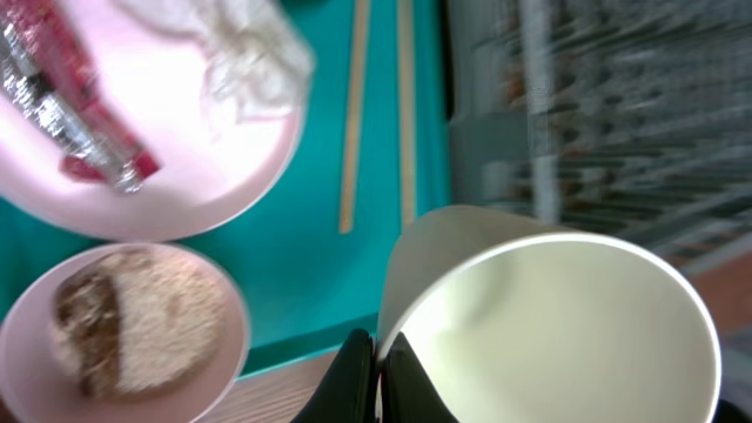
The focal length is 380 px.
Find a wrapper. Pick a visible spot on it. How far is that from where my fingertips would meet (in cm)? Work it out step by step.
Where the fingertips would meet: at (373, 347), depth ~ 9.5 cm
Wrapper: at (51, 92), depth ~ 18.3 cm
Forward = object depth - fingertip depth = 18.3 - 9.5 = 8.8 cm
Right of the fingertips ~ -15.7 cm
Down from the fingertips ~ -9.2 cm
Distance = sqrt(forward**2 + right**2 + down**2) = sqrt(8.8**2 + (-15.7)**2 + (-9.2)**2) = 20.2 cm
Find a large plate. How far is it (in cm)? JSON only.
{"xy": [220, 172], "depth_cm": 25.7}
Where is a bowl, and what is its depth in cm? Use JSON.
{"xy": [42, 398], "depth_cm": 20.5}
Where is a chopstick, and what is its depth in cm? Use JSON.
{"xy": [354, 122], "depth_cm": 29.4}
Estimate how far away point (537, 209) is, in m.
0.262
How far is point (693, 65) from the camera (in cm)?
43.5
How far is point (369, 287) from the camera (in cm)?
32.0
